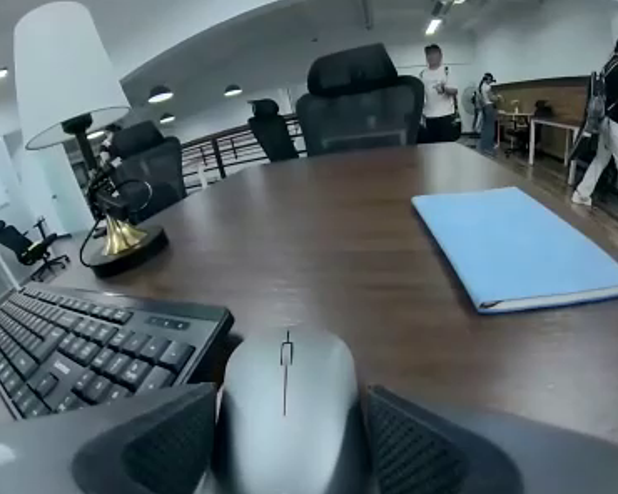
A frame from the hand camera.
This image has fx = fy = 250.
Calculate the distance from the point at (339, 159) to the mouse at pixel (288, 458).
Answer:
33.0 inches
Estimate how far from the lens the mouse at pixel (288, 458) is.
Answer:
2.5 inches
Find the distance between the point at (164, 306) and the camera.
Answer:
7.2 inches
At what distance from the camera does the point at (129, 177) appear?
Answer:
55.8 inches
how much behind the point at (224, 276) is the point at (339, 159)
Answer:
21.9 inches
